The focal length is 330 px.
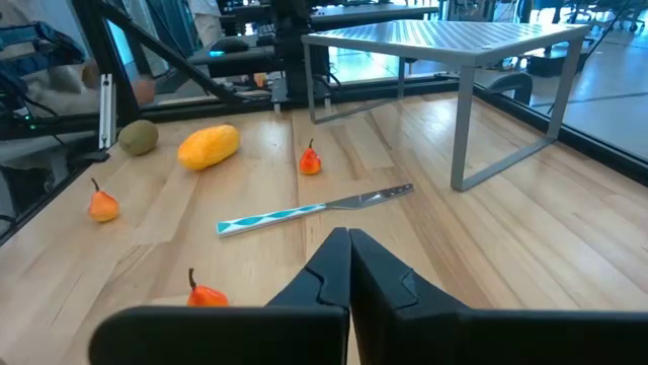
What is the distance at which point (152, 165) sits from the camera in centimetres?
51.1

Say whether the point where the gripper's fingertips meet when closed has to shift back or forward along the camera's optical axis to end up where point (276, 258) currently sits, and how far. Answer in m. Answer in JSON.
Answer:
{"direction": "forward", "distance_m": 0.201}

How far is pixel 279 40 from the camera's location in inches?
24.77

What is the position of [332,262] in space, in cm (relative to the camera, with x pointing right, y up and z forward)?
(0.3, -1.8, 7.8)

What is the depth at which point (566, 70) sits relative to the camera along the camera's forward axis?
435 millimetres

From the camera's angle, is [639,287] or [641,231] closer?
[639,287]

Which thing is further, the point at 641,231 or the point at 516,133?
the point at 516,133

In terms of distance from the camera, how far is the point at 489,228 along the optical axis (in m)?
0.324

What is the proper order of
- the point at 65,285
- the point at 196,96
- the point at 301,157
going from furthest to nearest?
the point at 196,96, the point at 301,157, the point at 65,285

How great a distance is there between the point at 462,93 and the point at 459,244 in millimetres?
151

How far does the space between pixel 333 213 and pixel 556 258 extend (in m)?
0.210

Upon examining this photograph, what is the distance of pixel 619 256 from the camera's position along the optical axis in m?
0.281

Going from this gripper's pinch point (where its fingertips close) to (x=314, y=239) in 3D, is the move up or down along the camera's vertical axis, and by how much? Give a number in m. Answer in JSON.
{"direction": "down", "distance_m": 0.036}

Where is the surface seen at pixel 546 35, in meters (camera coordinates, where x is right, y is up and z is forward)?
(0.249, 0.164, 0.361)

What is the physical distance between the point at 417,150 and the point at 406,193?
0.399 feet

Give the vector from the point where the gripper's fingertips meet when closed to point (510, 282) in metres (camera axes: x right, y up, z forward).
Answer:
(0.143, -0.061, 0.156)

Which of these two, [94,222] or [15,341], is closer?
[15,341]

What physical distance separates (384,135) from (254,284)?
0.346 meters

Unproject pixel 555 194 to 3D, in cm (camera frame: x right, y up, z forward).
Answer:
(26.2, -1.1, 36.5)

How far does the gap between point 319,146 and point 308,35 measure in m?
0.177

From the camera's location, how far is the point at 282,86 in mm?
755

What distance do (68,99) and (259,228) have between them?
704 millimetres

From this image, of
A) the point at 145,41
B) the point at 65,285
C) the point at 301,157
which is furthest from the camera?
the point at 145,41

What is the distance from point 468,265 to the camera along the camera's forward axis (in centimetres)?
28.4

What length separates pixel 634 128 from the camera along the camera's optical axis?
2.371m

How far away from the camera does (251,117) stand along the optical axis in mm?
672

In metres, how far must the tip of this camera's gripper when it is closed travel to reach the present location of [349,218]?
0.248
